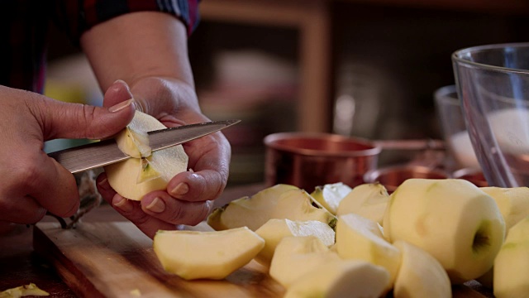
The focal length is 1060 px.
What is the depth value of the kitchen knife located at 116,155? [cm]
59.8 cm or so.
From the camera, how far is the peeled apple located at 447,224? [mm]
Approximately 539 mm.
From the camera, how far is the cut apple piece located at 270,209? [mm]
Maybe 641 mm.
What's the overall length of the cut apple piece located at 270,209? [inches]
My estimate is 2.9 in.
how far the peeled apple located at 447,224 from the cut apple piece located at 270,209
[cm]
~13.6 cm
